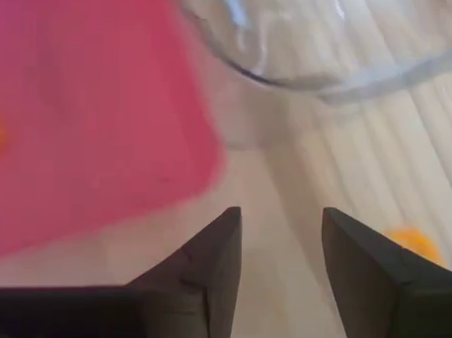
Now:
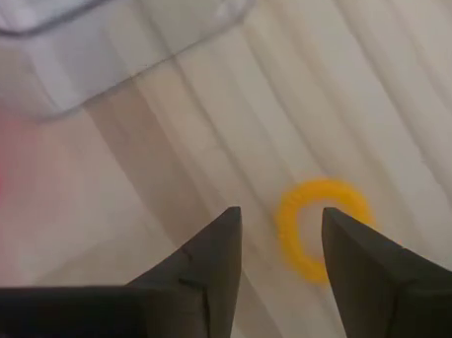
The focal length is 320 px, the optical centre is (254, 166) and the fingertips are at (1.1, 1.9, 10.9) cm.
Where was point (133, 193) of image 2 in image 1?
[281, 212]
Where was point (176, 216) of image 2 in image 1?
[308, 234]
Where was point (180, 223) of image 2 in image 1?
[309, 239]
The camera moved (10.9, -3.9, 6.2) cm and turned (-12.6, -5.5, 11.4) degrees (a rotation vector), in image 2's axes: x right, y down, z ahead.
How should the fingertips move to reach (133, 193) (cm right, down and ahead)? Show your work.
In image 1: (281, 212)
Lens distortion: small
Without the rotation = (281, 212) rotated by (12.6, 5.5, -11.4) degrees = (314, 132)
Shift in x = 314 - 133 = 181 px
Pixels from centre = 314 - 254 = 60 px
Depth = (focal length * move right - pixels from centre * move ahead) / shift = (320 * 10.9 - 60 * 6.2) / 181 = (3488 - 372) / 181 = 3116 / 181 = 17.2 cm
Right of the camera = (x - centre x) * depth / focal length = (133 - 254) * 17.2 / 320 = -6.5 cm
Down from the camera = (y - centre y) * depth / focal length = (193 - 166) * 17.2 / 320 = 1.5 cm
From the fingertips = (right, down, depth) - fingertips = (-6.5, 1.5, 17.2) - (1.1, 1.9, 10.9) = (-7.6, -0.4, 6.3) cm
Between the fingers? no
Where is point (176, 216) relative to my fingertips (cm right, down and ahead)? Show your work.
In image 1: (308, 234)
Lens distortion: small
Without the rotation = (308, 234) rotated by (12.6, 5.5, -11.4) degrees = (344, 149)
Shift in x = 344 - 176 = 168 px
Pixels from centre = 344 - 254 = 90 px
Depth = (focal length * move right - pixels from centre * move ahead) / shift = (320 * 10.9 - 90 * 6.2) / 168 = (3488 - 558) / 168 = 2930 / 168 = 17.4 cm
Right of the camera = (x - centre x) * depth / focal length = (176 - 254) * 17.4 / 320 = -4.2 cm
Down from the camera = (y - centre y) * depth / focal length = (216 - 166) * 17.4 / 320 = 2.7 cm
From the fingertips = (right, down, depth) - fingertips = (-4.2, 2.7, 17.4) - (1.1, 1.9, 10.9) = (-5.3, 0.8, 6.5) cm
Between the fingers? no
